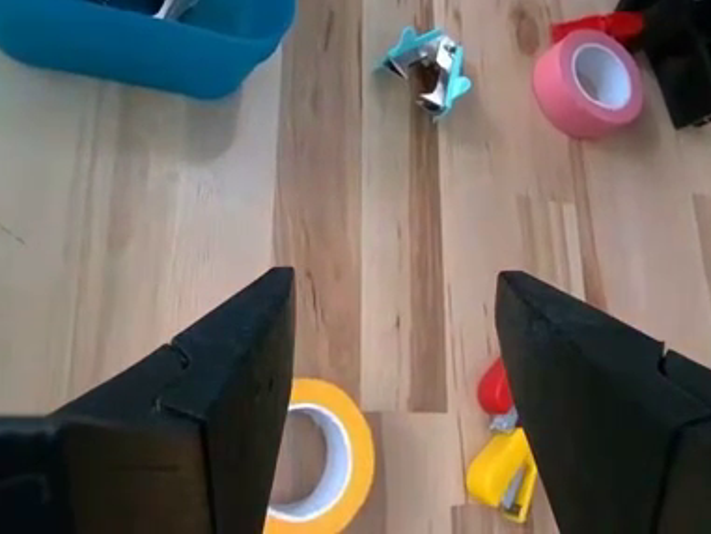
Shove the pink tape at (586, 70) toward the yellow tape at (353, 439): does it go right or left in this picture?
Left.
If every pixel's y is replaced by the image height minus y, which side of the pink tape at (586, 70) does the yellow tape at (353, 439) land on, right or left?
Left.
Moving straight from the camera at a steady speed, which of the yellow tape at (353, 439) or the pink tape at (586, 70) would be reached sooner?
The yellow tape.
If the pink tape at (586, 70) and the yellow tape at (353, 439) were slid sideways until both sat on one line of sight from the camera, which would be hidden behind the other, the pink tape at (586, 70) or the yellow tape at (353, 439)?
The pink tape.
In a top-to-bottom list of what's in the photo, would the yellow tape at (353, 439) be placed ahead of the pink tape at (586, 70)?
No.
